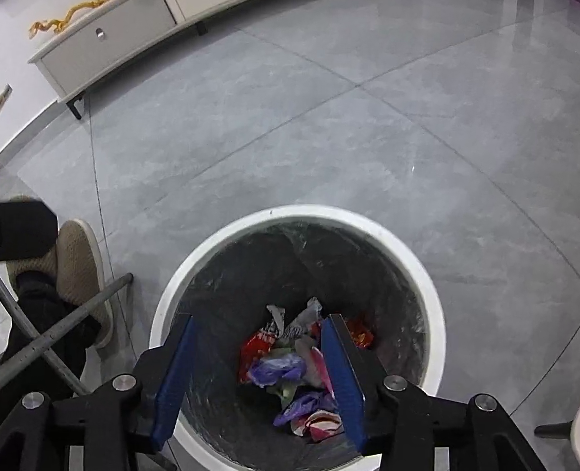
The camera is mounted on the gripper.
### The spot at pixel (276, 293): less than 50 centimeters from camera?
Yes

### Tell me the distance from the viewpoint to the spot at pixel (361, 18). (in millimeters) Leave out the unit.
1063

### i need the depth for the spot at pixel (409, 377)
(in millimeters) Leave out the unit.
224

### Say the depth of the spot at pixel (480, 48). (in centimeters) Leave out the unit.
83.3

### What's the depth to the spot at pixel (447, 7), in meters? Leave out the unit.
1.058

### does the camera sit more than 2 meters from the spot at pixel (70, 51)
No

